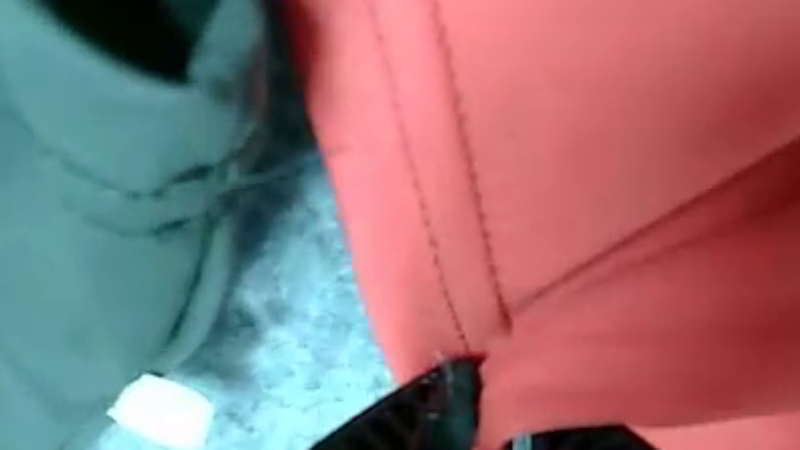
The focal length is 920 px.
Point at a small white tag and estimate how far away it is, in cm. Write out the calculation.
Position in the image: (163, 410)
Endpoints: (122, 395), (207, 429)
Span in pixels = sqrt((207 - 122)^2 + (429 - 395)^2) = 92 px
Real span: about 1.2 cm
Distance from the camera = focal length * real span / span in pixels = 920 * 1.2 / 92 = 12.0 cm
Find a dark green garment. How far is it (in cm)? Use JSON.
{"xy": [13, 353], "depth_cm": 12.1}
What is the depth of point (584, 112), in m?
0.11
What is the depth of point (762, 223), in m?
0.12
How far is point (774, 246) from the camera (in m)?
0.12
